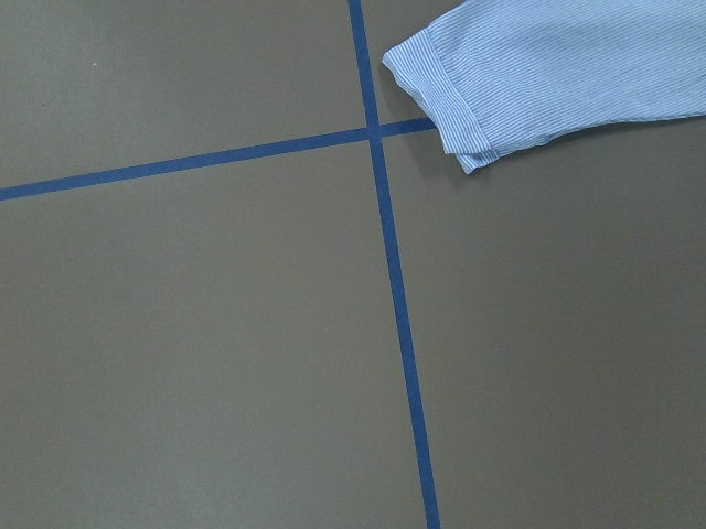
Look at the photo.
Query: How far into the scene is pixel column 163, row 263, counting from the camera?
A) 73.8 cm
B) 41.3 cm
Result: B)
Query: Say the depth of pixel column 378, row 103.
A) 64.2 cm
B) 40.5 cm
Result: B)
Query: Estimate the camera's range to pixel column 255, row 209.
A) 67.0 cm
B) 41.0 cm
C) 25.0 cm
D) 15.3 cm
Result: B)
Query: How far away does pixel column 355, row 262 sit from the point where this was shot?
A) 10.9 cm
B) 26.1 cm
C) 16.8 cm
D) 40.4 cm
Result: D)
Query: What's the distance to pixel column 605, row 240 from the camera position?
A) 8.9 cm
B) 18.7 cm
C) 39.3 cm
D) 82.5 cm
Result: C)
